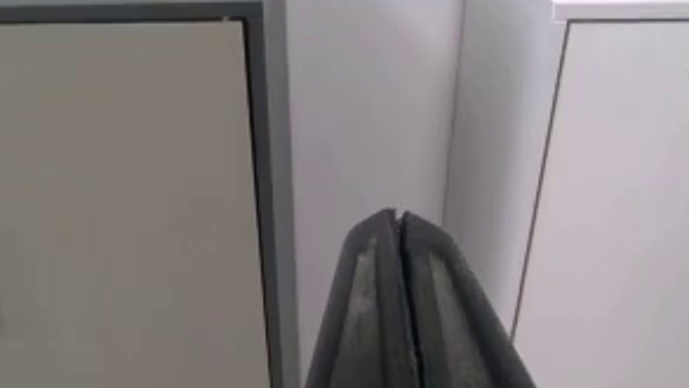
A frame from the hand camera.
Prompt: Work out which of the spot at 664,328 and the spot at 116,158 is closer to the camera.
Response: The spot at 116,158

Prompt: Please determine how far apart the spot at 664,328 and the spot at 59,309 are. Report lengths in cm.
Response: 43.4 cm

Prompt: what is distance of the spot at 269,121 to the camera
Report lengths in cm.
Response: 46.6 cm

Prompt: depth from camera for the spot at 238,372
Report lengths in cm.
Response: 57.9 cm

